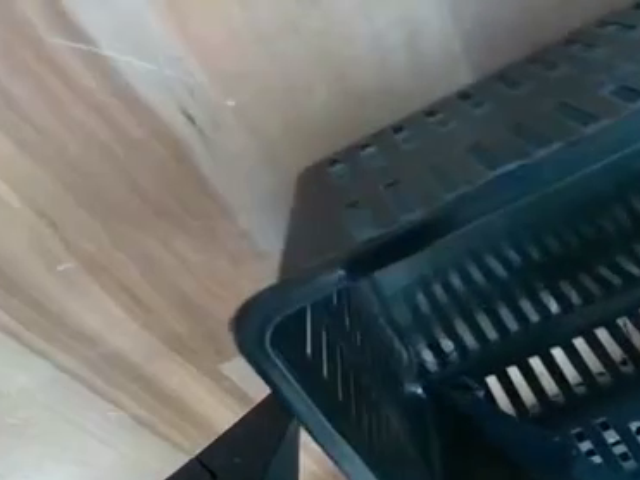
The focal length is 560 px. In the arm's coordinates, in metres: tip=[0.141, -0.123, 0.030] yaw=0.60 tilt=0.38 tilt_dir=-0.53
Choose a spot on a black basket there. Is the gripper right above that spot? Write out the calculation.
Black basket there: pixel (614, 278)
Where the gripper would land: (377, 406)
Error right in the picture ~ 0.078 m
Error up in the picture ~ -0.007 m (measured parallel to the ground, though from here the point appears above the landing spot)
Picture right, in the arm's axes = (cos(yaw), sin(yaw)) = (cos(0.60), sin(0.60)) = (0.825, 0.565)
Picture up, in the arm's axes = (-sin(yaw), cos(yaw)) = (-0.565, 0.825)
Move = error right * picture right + error up * picture up = 0.078 * (0.825, 0.565) + (-0.007) * (-0.565, 0.825) = (0.068, 0.038) m
Goal = tip + move = (0.141, -0.123) + (0.068, 0.038) = (0.209, -0.085) m
Length of the move = sqrt(0.068**2 + 0.038**2) = 0.078 m
Lined up (within 0.02 m)? 0.078 >= 0.02, so no
